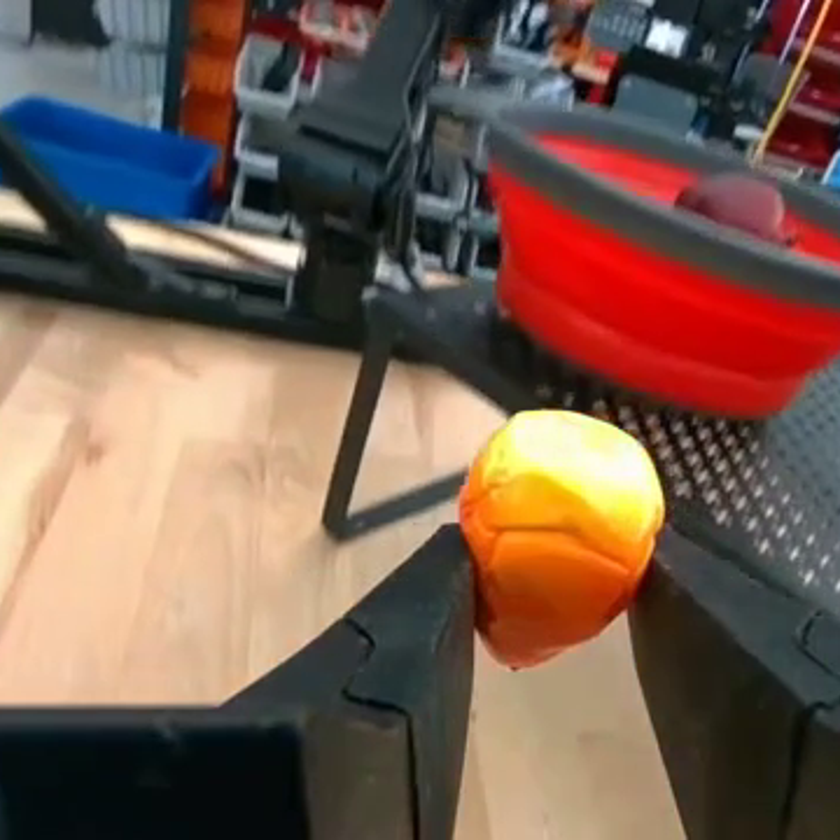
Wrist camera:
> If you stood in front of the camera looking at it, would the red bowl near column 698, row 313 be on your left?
yes
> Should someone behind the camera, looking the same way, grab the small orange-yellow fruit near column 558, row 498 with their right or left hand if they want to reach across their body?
left
